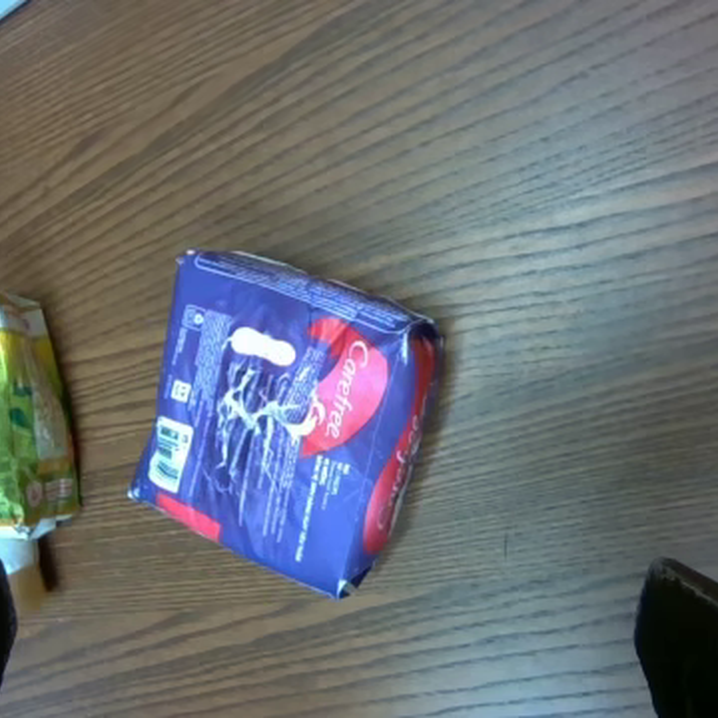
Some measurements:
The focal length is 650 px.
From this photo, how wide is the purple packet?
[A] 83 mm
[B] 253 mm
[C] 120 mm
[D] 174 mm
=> [C] 120 mm
